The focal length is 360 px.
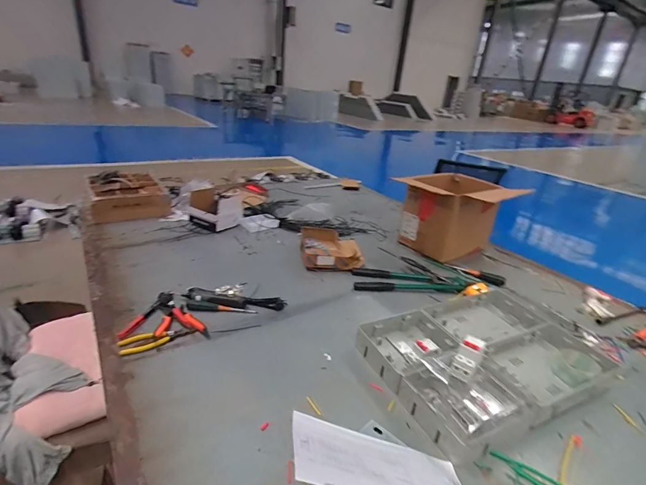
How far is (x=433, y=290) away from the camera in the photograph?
3.752 ft

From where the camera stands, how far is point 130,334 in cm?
83.6

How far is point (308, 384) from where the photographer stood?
767mm

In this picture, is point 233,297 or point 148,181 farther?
point 148,181

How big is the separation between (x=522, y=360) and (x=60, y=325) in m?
1.262

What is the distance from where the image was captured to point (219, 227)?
54.33 inches

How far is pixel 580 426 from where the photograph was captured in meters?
0.712

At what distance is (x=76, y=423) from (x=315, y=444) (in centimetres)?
61.3

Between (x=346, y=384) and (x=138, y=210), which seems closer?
(x=346, y=384)

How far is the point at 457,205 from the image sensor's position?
124.9cm

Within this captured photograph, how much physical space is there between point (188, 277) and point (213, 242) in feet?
0.886

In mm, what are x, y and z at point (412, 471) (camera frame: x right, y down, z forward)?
(136, 347, 542)

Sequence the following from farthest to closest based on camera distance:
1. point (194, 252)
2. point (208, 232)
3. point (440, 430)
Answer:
point (208, 232) > point (194, 252) > point (440, 430)

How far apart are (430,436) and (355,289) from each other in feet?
1.638

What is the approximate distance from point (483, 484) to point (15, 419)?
3.052 ft

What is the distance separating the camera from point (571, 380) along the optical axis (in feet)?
2.620

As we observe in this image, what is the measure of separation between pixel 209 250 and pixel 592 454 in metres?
1.119

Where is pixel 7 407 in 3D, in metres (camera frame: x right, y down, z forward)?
(-0.684, 0.360, 0.796)

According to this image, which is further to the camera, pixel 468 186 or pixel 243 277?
pixel 468 186

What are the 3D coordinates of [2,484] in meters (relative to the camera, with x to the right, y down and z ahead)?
(-0.651, 0.492, 0.741)

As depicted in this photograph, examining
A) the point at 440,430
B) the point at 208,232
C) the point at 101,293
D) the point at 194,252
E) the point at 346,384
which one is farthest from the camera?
the point at 208,232

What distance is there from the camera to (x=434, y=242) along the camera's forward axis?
1.369 meters

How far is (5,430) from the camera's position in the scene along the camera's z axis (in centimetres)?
75.5
